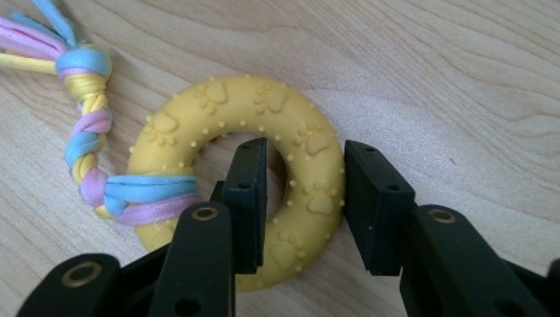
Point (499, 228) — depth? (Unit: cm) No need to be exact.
Roughly 11 centimeters.

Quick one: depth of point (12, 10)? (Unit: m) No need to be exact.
Roughly 0.12 meters.

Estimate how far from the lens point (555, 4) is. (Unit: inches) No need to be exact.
Roughly 5 inches.

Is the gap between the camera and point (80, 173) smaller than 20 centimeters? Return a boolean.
True

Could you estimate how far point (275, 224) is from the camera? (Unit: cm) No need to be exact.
Roughly 9 centimeters.

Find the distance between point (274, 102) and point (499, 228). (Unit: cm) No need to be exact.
Roughly 9 centimeters.

